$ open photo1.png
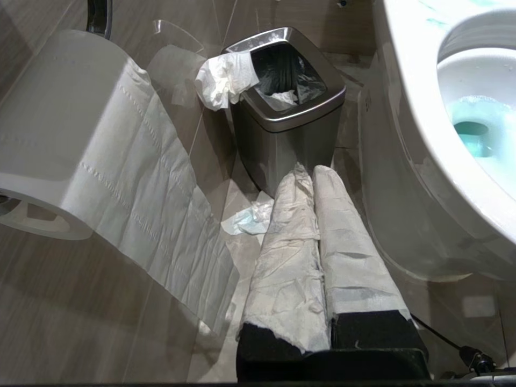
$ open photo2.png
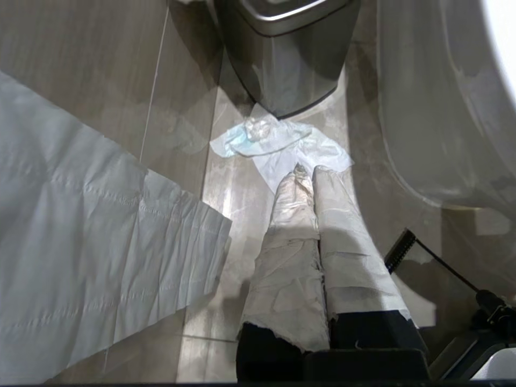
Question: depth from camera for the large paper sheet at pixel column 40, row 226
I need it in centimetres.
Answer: The camera is 12.8 cm from the large paper sheet at pixel column 40, row 226.

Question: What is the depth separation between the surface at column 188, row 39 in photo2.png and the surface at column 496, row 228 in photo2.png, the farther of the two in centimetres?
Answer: About 10.5 cm further away.

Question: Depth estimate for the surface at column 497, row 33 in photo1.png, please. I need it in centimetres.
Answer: The surface at column 497, row 33 in photo1.png sits about 52.7 cm away.

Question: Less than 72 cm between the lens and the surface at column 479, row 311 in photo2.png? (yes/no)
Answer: Yes.

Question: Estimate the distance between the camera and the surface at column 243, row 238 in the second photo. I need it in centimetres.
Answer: I'd say 67.0 cm.

